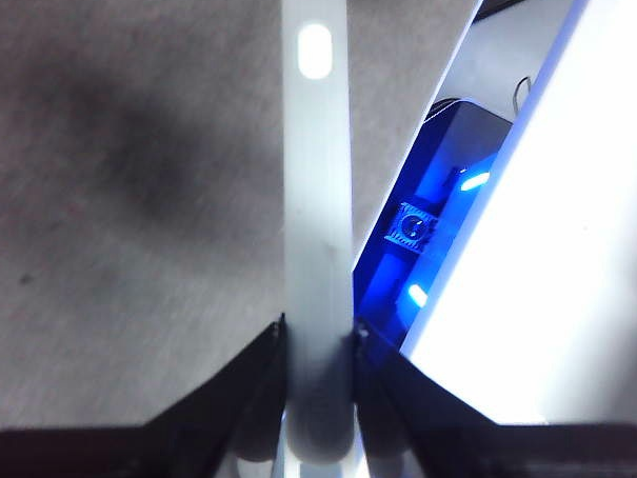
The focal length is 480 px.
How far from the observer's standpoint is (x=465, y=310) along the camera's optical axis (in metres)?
0.26

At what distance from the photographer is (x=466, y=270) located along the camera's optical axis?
0.857 ft

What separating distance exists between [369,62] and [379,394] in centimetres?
20.0

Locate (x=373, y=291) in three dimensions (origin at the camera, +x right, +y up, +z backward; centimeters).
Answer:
(10.4, -9.9, -90.2)

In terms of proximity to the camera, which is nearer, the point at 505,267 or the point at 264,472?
the point at 264,472

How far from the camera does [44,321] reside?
25.0 cm

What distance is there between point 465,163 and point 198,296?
0.76 metres

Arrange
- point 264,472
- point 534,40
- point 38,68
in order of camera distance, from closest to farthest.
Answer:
point 264,472, point 38,68, point 534,40

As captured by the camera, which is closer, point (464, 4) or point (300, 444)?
point (300, 444)

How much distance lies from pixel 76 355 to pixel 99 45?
160 mm

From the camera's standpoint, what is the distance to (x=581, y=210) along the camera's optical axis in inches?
10.31

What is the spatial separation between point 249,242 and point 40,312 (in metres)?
0.11

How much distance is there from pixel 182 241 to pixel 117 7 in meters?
0.12

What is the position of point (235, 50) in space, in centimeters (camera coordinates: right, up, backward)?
(-4.3, 9.8, -24.9)

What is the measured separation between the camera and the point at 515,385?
26.6 cm

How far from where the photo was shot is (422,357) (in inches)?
10.34

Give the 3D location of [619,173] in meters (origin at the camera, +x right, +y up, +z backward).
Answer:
(0.164, 0.036, -0.262)

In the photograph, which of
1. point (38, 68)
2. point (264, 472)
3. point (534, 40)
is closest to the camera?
point (264, 472)

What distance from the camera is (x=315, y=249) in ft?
0.38

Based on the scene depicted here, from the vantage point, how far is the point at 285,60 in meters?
0.12

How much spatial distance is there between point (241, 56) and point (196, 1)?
1.40 inches

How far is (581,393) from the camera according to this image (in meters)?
0.27
